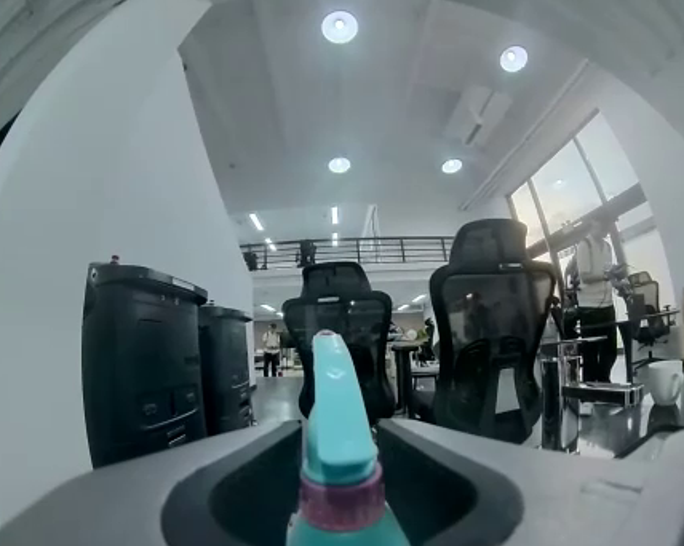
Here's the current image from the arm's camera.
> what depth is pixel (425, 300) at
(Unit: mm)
about 6186 mm
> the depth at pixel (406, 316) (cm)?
about 618.7 cm
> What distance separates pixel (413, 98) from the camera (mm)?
about 4025 mm
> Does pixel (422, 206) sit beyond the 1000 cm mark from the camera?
no
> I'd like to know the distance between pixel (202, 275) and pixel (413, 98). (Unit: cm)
about 468.2 cm
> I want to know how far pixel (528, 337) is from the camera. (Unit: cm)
about 75.7 cm
